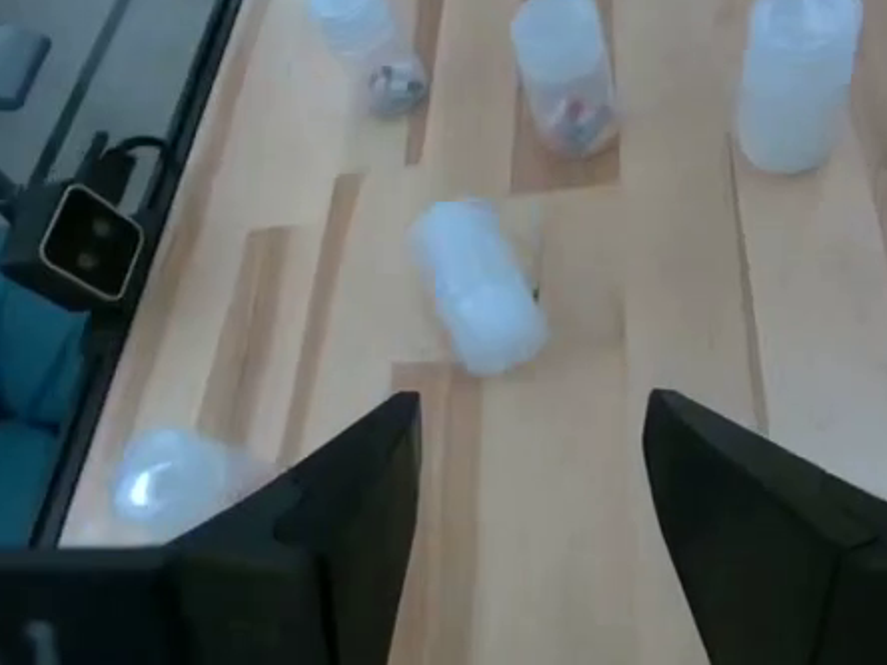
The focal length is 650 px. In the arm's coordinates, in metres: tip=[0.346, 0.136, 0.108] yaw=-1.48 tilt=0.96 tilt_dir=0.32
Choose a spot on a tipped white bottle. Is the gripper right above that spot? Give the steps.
Tipped white bottle: pixel (478, 314)
Spot straight below the gripper: (623, 554)
Error right in the image ≈ -0.036 m
Error up in the image ≈ 0.075 m
Image right, in the arm's axes = (cos(yaw), sin(yaw)) = (cos(-1.48), sin(-1.48)) = (0.091, -0.996)
Image up, in the arm's axes = (-sin(yaw), cos(yaw)) = (0.996, 0.091)
Move = error right × image right + error up × image up = -0.036 × (0.091, -0.996) + 0.075 × (0.996, 0.091) = (0.071, 0.043) m
Goal = tip + move = (0.346, 0.136) + (0.071, 0.043) = (0.417, 0.179) m
Length of the move = √(0.071² + 0.043²) = 0.083 m
Lined up (within 0.02 m)? 0.083 ≥ 0.02, so no
